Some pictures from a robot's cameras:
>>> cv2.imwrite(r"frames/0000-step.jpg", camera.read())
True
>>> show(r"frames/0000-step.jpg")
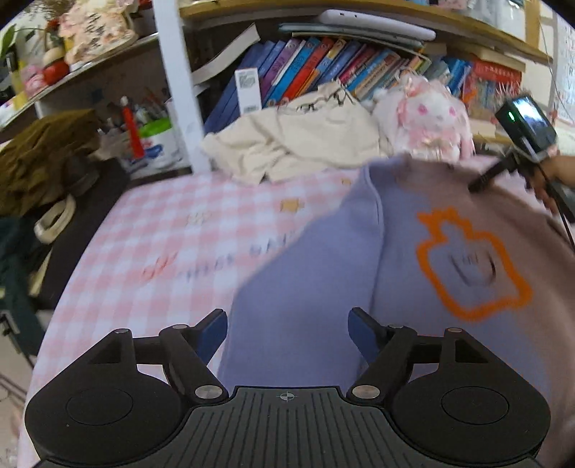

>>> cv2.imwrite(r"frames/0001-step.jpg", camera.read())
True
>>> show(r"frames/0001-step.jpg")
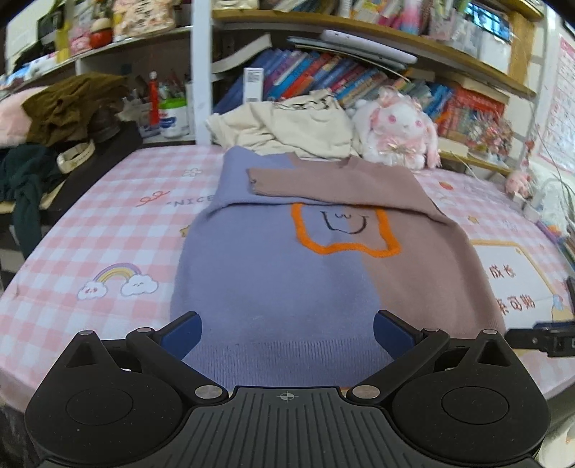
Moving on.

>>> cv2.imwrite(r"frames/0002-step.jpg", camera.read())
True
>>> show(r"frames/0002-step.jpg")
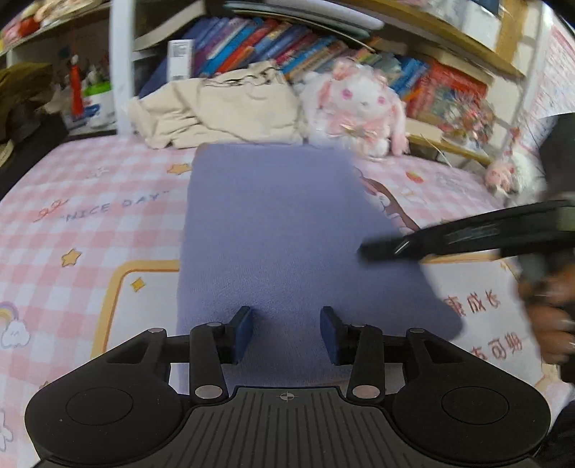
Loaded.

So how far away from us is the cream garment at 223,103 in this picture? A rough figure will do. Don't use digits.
forty-two centimetres
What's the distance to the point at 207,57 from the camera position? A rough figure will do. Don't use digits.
forty-three centimetres
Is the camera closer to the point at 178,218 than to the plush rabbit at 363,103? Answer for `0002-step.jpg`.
yes
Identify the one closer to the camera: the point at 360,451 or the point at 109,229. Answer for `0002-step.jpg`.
the point at 360,451
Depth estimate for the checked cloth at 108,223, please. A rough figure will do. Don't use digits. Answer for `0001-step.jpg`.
thirty-three centimetres
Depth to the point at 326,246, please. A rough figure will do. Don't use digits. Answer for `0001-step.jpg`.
thirty-one centimetres
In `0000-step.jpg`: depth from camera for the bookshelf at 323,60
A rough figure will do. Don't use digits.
forty-four centimetres
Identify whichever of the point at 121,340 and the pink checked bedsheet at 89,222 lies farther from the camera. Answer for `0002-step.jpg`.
the pink checked bedsheet at 89,222
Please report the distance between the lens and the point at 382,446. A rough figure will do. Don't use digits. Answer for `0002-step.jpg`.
four centimetres
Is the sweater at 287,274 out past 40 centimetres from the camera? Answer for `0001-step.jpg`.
no
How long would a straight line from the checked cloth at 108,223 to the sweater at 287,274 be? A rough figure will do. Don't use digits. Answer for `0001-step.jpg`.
twenty-eight centimetres
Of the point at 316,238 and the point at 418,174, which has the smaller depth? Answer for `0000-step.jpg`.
the point at 316,238
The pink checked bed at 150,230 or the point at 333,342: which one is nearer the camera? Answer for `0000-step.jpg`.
the point at 333,342
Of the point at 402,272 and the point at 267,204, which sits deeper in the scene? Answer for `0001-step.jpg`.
the point at 267,204
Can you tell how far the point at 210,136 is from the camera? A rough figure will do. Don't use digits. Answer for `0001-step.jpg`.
fifty-seven centimetres
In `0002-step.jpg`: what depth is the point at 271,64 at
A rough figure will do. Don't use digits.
forty-four centimetres
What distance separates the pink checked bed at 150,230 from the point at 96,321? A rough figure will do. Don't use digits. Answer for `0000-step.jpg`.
seventeen centimetres
